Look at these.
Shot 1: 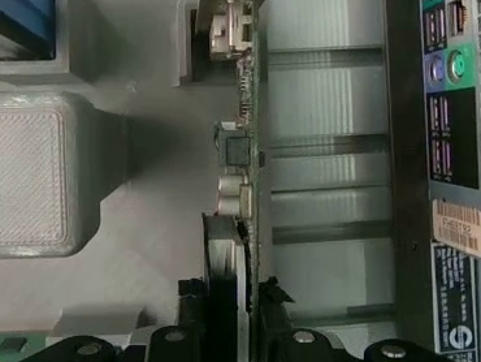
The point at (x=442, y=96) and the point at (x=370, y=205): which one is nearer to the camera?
It looks like the point at (x=442, y=96) is nearer.
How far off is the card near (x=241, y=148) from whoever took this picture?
About 149 millimetres.
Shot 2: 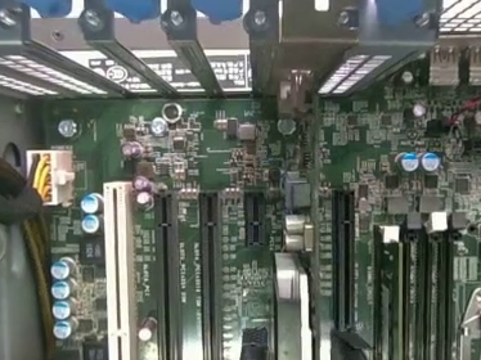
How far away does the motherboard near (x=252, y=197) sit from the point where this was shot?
It's 234 millimetres away.
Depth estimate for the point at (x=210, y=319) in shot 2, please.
I'd say 238 millimetres.
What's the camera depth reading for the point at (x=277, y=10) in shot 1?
I'd estimate 230 millimetres.
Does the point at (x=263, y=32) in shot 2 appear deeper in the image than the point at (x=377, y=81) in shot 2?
no
